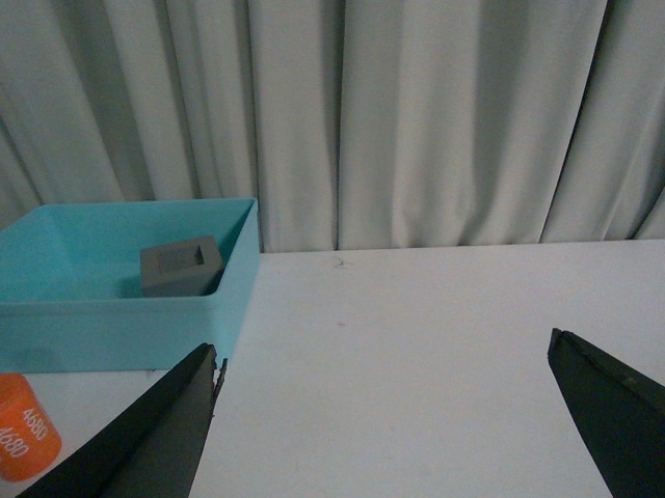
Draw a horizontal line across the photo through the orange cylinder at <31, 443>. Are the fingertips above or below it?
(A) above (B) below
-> A
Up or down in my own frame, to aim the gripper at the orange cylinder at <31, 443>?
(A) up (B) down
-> B
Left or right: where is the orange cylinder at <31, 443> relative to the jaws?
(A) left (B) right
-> A
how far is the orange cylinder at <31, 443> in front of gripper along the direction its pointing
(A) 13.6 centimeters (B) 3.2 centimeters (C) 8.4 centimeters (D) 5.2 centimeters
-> A
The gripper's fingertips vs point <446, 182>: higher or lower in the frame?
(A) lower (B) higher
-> A
